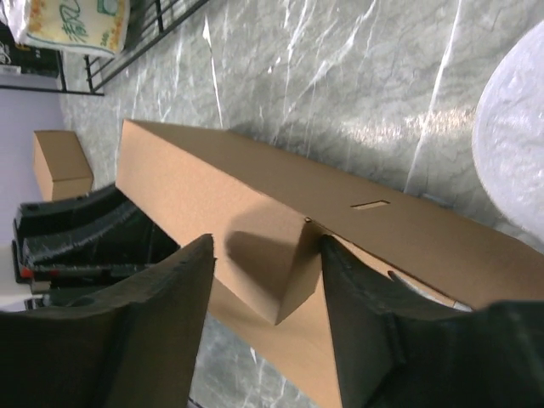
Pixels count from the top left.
What is the distance between pixel (109, 295) and pixel (83, 273), measured point to point in centimetres? Answer: approximately 17.2 centimetres
Depth-wise, which is further back, pixel (83, 273) or pixel (96, 97)? Answer: pixel (96, 97)
Is pixel (109, 295) out past 16 centimetres from the camera? Answer: no
